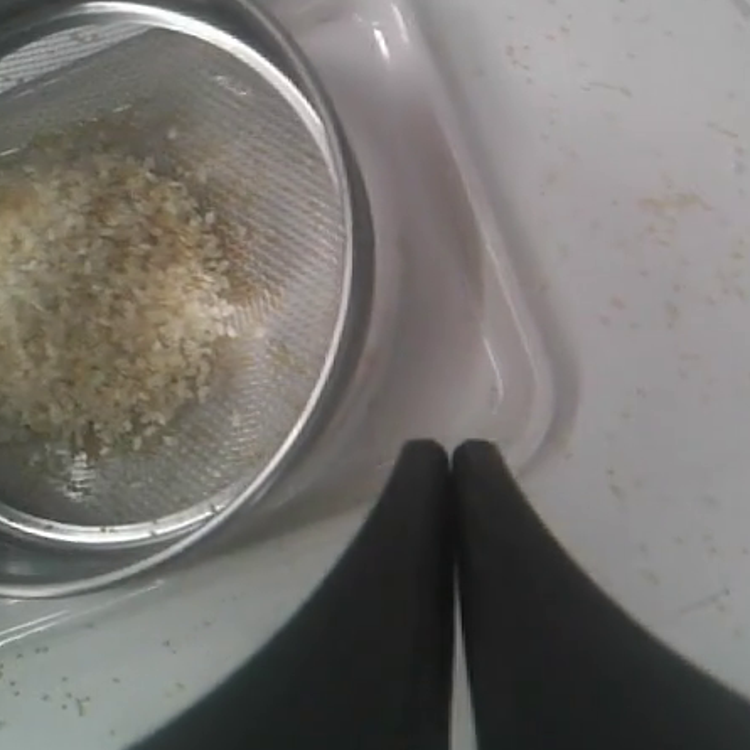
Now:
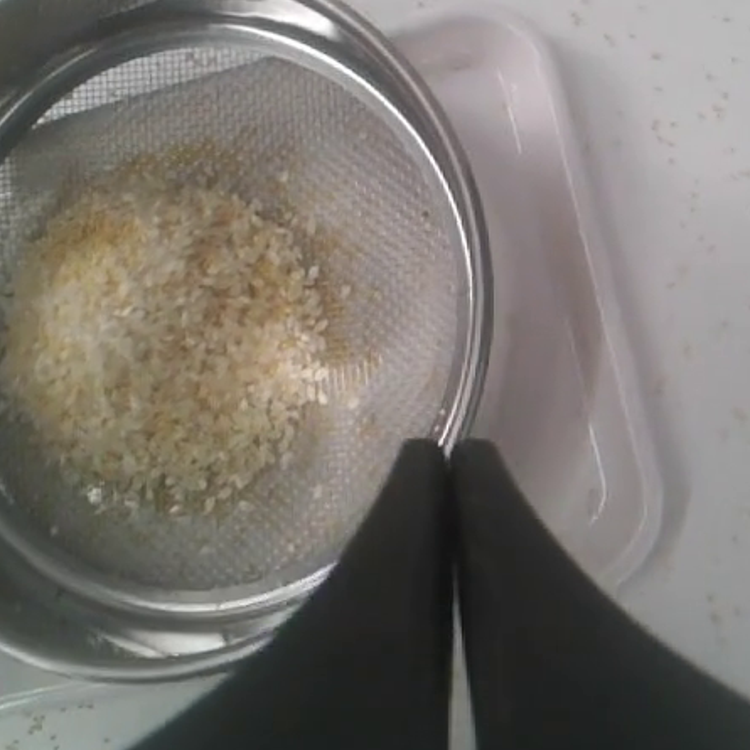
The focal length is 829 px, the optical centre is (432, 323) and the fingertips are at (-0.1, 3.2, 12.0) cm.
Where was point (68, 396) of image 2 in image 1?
out of view
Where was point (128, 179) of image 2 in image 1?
[30, 154]
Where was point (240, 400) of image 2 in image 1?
[153, 341]
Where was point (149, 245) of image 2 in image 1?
[49, 205]
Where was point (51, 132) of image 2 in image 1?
out of view
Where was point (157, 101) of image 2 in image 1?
[51, 82]
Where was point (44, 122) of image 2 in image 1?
out of view
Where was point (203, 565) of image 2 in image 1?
[135, 500]
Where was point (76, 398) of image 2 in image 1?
out of view
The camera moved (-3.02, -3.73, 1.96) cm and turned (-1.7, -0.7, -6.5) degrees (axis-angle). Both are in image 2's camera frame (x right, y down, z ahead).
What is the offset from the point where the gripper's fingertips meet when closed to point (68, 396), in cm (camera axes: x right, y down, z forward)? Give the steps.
In image 1: out of view, so can't triangulate
Estimated depth ≈ 26.4 cm
Right of the camera = (x - centre x) · depth / focal length = (68 - 432) · 26.4 / 829 = -11.6 cm
Down from the camera = (y - centre y) · depth / focal length = (396 - 323) · 26.4 / 829 = 2.3 cm
From the fingertips = (right, down, depth) - fingertips = (-11.6, 2.3, 26.4) - (-0.1, 3.2, 12.0) = (-11.5, -0.9, 14.4) cm
If I closed now, would that point be between the fingertips? no
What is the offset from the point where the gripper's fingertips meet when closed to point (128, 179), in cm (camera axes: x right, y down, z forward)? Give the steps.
In image 1: (30, 154)
Lens distortion: small
Corrected for the turn = (30, 154) rotated by (1.7, 0.7, 6.5) degrees = (63, 85)
Parallax in y = 85 - 179 = -94 px
Pixels from centre = 85 - 323 = -238 px
Depth = (focal length · move down - pixels from centre · move ahead) / parallax = (829 · (-3.73) - (-238) · 1.96) / (-94) = (-3092.17 - (-466.48)) / (-94) = -2625.69 / (-94) = 27.9 cm
Right of the camera = (x - centre x) · depth / focal length = (128 - 432) · 27.9 / 829 = -10.2 cm
Down from the camera = (y - centre y) · depth / focal length = (179 - 323) · 27.9 / 829 = -4.8 cm
From the fingertips = (right, down, depth) - fingertips = (-10.2, -4.8, 27.9) - (-0.1, 3.2, 12.0) = (-10.1, -8.0, 15.9) cm
If I closed now, would that point be between the fingertips? no
